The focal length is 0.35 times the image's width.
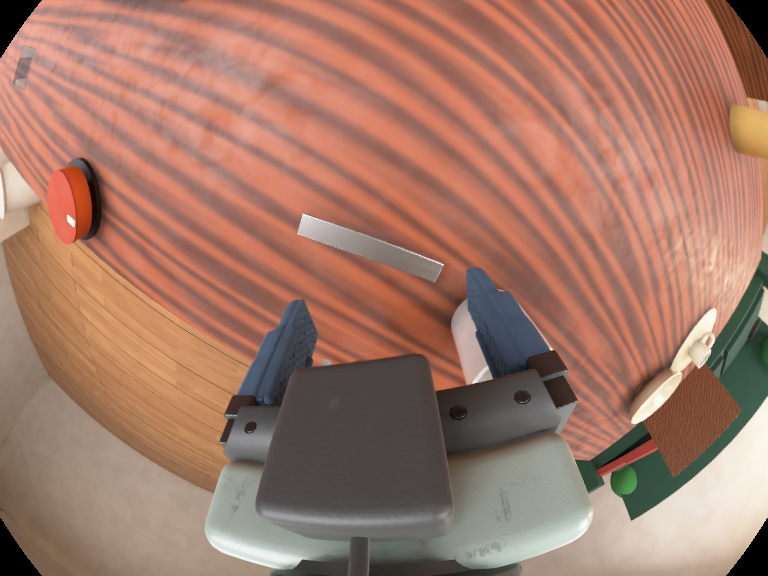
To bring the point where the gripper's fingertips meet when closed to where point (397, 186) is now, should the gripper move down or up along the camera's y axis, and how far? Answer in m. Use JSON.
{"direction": "up", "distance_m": 0.096}

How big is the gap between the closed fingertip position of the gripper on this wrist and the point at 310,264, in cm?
12.4

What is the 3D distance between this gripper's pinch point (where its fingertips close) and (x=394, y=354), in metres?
0.168

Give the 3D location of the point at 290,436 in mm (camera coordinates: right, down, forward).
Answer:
(-17, 27, 41)

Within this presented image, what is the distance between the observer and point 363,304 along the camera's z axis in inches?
10.86

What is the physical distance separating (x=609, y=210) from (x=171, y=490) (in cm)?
629.6

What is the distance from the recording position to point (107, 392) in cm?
184.7

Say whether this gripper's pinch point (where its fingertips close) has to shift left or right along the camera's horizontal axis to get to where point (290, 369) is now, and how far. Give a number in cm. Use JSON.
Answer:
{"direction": "left", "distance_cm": 4.6}

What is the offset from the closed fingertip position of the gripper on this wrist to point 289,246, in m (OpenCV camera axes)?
(-0.092, -0.049, 0.085)

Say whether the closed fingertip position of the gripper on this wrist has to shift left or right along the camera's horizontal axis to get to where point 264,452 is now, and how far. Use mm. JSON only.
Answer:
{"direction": "left", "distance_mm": 35}

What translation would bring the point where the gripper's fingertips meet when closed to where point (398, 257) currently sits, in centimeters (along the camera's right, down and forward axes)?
(1.1, -3.8, 8.9)

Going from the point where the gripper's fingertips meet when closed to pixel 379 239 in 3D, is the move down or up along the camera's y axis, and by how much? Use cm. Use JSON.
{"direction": "up", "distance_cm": 5.3}

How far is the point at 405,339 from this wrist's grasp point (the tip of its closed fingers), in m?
0.152

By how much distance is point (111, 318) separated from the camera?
4.147ft

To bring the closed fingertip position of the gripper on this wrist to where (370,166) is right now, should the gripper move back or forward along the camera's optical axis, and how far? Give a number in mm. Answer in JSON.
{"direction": "forward", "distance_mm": 51}

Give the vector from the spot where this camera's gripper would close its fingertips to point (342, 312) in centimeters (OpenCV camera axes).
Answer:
(-4.6, 1.6, 12.3)

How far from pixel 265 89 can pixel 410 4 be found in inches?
5.66

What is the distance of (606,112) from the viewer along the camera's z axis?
0.545 feet

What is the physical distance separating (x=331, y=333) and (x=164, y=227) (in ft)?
0.759

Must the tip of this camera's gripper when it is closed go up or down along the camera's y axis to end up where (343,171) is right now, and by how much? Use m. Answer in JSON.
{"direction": "up", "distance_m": 0.107}
